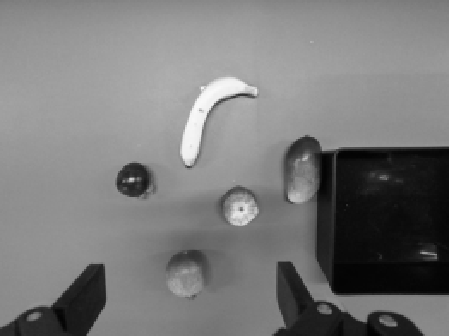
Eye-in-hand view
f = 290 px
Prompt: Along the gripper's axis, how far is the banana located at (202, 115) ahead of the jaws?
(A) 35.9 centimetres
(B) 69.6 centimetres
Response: (A) 35.9 centimetres

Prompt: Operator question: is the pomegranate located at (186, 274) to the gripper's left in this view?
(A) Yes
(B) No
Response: (A) Yes

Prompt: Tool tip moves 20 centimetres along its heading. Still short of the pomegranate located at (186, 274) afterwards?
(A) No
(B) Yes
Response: (B) Yes

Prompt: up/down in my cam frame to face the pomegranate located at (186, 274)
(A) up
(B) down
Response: (B) down

